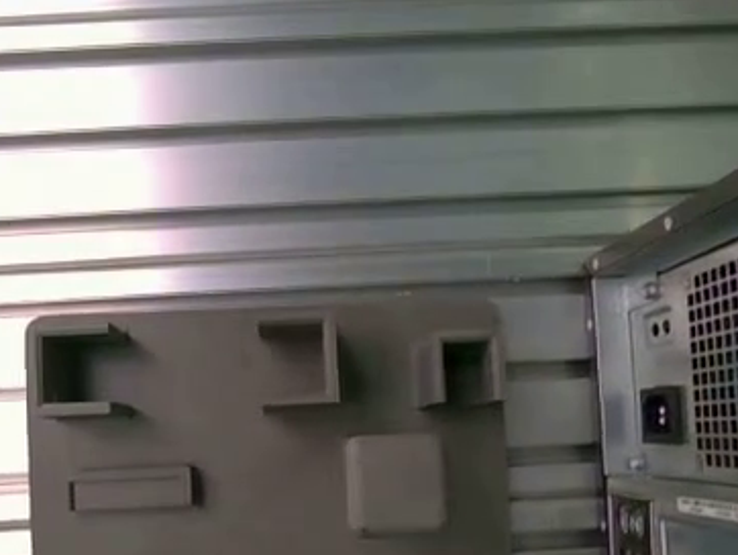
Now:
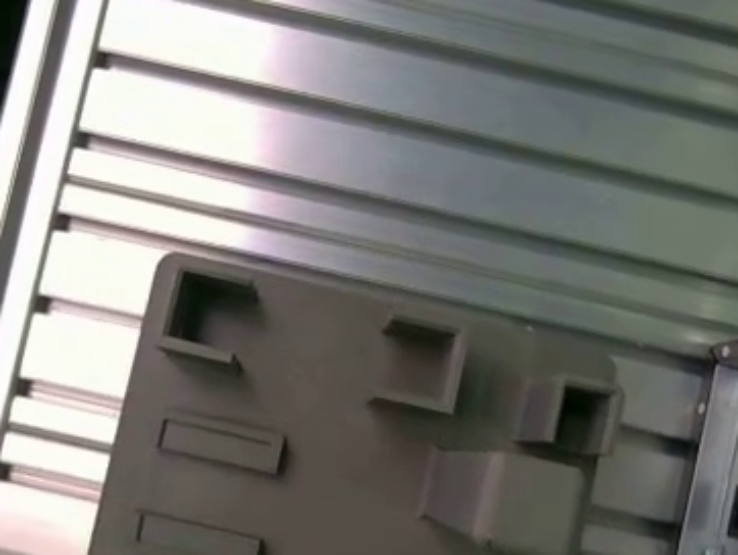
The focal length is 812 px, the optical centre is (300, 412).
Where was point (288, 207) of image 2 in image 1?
[142, 241]
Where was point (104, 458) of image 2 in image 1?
[27, 534]
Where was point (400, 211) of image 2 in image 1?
[247, 215]
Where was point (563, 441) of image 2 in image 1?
[459, 397]
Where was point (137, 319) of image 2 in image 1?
[22, 391]
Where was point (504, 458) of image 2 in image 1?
[359, 443]
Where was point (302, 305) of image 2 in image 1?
[176, 333]
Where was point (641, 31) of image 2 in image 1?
out of view
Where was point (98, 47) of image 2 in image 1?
out of view
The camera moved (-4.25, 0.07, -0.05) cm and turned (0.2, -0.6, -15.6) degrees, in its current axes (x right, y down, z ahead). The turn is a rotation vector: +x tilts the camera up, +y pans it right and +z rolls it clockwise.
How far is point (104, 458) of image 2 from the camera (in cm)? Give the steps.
Same point in image 1: (27, 534)
Lens distortion: small
With the camera's turn undone = (27, 534) rotated by (-0.2, 0.6, 15.6) degrees = (13, 460)
Shift in x = 13 - 104 = -91 px
Pixels from centre = 13 - 300 = -287 px
Depth = (focal length × move right - pixels from centre × move ahead) / shift = (812 × (-4.25) - (-287) × (-0.05)) / (-91) = (-3451 - 14.35) / (-91) = -3465.35 / (-91) = 38.1 cm
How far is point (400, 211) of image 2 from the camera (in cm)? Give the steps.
Same point in image 1: (247, 215)
Lens distortion: small
With the camera's turn undone = (247, 215) rotated by (-0.2, 0.6, 15.6) degrees = (310, 212)
Shift in x = 310 - 400 = -90 px
Pixels from centre = 310 - 300 = 10 px
Depth = (focal length × move right - pixels from centre × move ahead) / shift = (812 × (-4.25) - 10 × (-0.05)) / (-90) = (-3451 - (-0.5)) / (-90) = -3450.5 / (-90) = 38.3 cm
